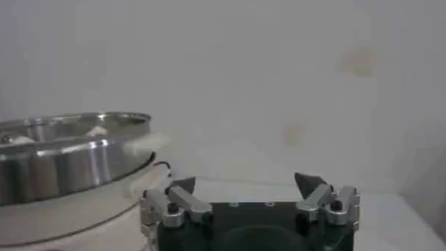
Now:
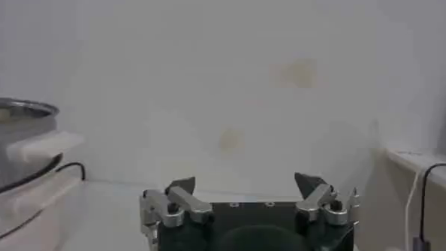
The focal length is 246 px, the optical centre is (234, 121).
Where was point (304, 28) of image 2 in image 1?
[362, 19]
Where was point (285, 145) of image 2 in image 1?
[351, 138]
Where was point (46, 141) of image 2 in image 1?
[146, 141]
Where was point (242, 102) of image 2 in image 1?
[303, 99]
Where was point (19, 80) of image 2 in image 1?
[120, 98]
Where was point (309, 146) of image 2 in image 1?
[378, 139]
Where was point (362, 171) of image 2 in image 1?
[445, 163]
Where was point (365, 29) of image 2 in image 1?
[435, 8]
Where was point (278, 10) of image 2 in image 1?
[333, 5]
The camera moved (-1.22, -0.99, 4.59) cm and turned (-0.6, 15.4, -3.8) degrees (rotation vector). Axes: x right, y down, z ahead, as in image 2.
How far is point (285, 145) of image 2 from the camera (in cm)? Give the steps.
Match in image 1: (351, 138)
Lens distortion: small
With the camera's turn undone = (351, 138) rotated by (0.6, -15.4, 3.8) degrees = (276, 139)
Disparity in x = 276 - 285 = -9 px, too small to triangulate
Depth ~ 60.7 cm
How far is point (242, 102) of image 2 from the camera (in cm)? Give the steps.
Match in image 1: (303, 99)
Lens distortion: small
With the camera's turn undone = (303, 99) rotated by (0.6, -15.4, 3.8) degrees = (237, 100)
Disparity in x = 237 - 242 = -5 px, too small to triangulate
Depth ~ 58.6 cm
